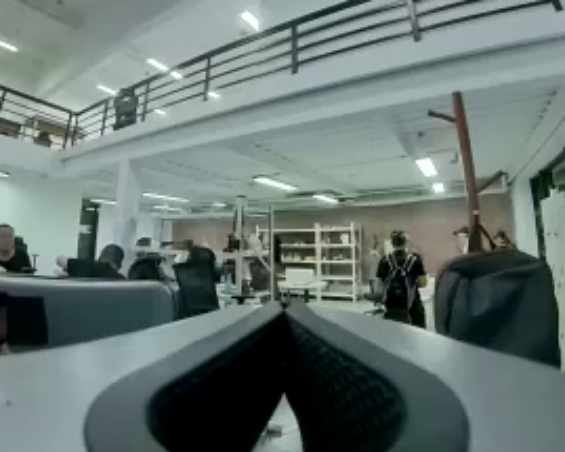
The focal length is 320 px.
Taking depth into account, the point at (335,217) and the point at (80,83) are 7.0 m apart.
The picture puts the point at (148,51) at a depth of 5.5 m.
From the camera's viewpoint, the closer of the point at (305,114) and the point at (335,217) is the point at (305,114).
